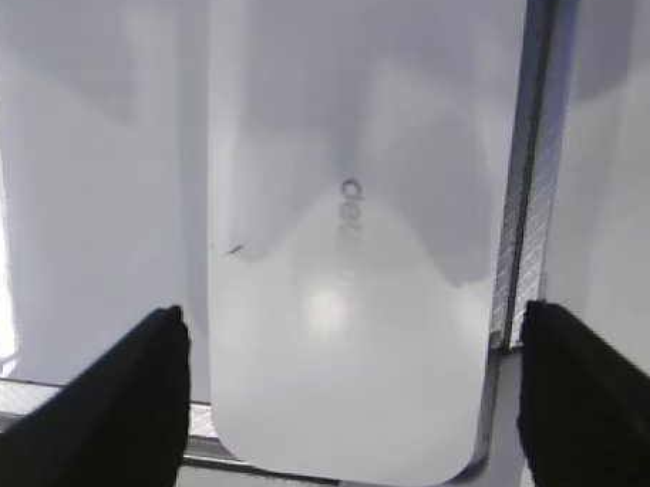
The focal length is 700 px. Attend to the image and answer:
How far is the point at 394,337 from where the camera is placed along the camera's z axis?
0.154 m

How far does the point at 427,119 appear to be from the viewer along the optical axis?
138mm

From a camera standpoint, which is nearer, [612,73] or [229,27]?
[229,27]

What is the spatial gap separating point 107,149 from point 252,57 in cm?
6.7

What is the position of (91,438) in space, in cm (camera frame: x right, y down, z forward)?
(-2.6, 2.2, 8.2)

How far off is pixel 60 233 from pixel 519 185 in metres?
0.126

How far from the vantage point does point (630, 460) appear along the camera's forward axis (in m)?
0.079

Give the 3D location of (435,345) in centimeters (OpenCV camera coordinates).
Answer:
(2.4, 2.2, 15.3)

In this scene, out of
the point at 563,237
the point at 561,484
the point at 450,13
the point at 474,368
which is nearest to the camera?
the point at 561,484

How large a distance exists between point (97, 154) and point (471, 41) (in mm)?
107

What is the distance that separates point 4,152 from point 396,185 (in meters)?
0.115

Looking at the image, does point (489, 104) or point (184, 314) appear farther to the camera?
point (184, 314)

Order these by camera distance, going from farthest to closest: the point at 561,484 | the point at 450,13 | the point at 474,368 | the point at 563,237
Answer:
1. the point at 563,237
2. the point at 474,368
3. the point at 450,13
4. the point at 561,484

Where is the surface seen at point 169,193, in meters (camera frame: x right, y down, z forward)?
(-0.042, -0.014, 0.191)

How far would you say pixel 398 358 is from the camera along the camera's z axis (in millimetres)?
155

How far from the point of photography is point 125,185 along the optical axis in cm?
19.2

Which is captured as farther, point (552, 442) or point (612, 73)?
point (612, 73)

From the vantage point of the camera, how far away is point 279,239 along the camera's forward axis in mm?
149

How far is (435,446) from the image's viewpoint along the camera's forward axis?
6.44 inches

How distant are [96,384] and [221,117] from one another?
0.068m

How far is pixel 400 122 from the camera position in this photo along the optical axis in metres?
0.139

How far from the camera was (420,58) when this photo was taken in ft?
0.445

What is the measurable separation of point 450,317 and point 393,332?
1.3 cm
